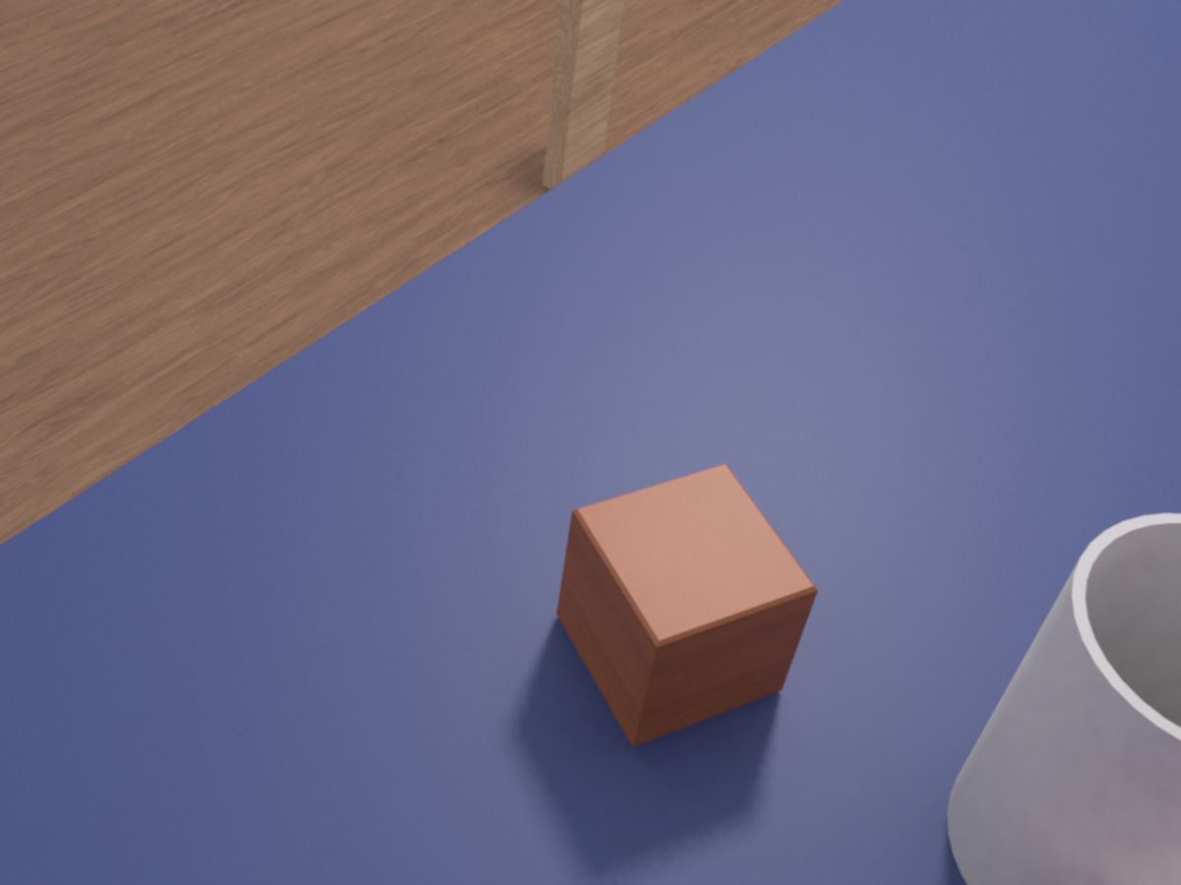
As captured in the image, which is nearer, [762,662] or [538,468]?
[762,662]

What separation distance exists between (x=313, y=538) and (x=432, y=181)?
1.644 m

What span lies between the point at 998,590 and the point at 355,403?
21.4 cm

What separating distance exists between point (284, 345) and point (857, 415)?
1.352 metres

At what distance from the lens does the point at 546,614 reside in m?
0.422

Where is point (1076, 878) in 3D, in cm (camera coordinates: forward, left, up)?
(34.1, -11.5, -10.4)

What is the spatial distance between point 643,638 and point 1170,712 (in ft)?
0.474

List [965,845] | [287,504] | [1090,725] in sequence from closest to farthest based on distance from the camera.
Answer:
[1090,725] → [965,845] → [287,504]

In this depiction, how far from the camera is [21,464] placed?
1585mm

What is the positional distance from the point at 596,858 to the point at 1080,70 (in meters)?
0.474

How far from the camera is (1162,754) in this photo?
0.302 metres

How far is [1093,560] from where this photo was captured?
0.329 m

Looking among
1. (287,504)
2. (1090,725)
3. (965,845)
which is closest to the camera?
(1090,725)

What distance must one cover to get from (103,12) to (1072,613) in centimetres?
221.1

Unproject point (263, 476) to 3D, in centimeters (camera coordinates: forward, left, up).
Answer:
(44.7, 10.2, -1.1)

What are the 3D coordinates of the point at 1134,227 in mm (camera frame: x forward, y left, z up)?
(591, -224, 88)

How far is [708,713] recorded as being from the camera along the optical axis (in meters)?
0.400

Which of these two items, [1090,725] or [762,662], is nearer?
[1090,725]

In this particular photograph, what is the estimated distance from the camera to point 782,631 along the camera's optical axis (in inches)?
15.18

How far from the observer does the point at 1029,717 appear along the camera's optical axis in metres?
0.338

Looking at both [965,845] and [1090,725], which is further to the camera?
[965,845]

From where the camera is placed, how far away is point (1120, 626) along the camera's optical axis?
14.56 inches

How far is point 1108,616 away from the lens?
0.366 m
